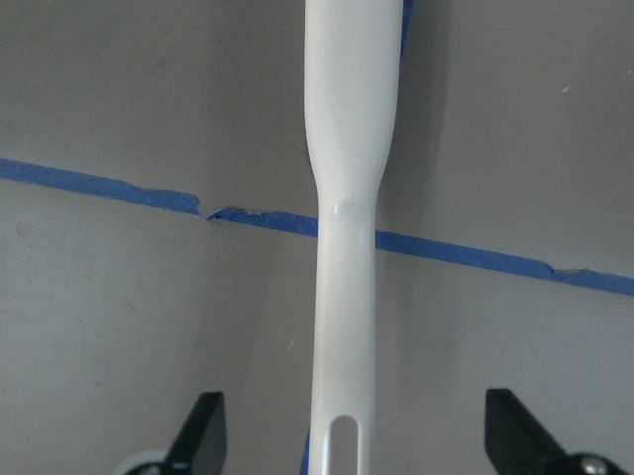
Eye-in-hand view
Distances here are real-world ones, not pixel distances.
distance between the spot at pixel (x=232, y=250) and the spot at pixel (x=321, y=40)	111 millimetres.
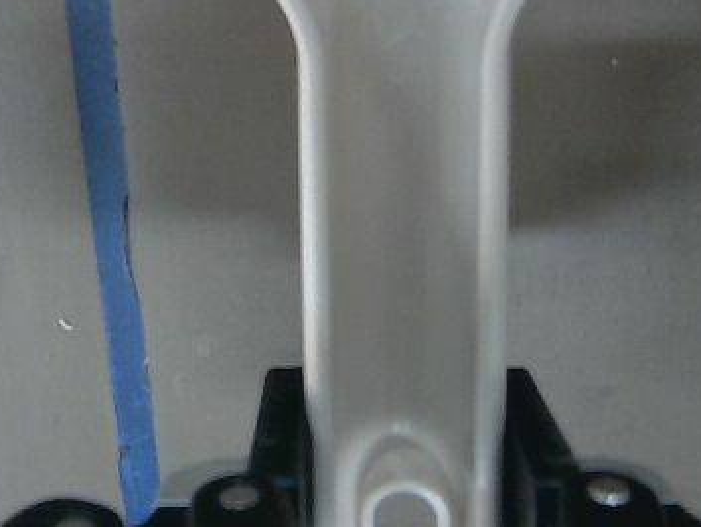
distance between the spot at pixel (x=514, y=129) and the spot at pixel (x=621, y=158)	24 millimetres.
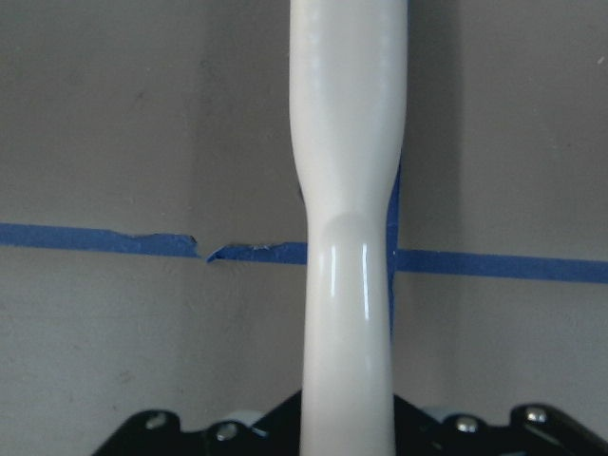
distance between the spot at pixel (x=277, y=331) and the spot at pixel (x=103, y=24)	158 millimetres.
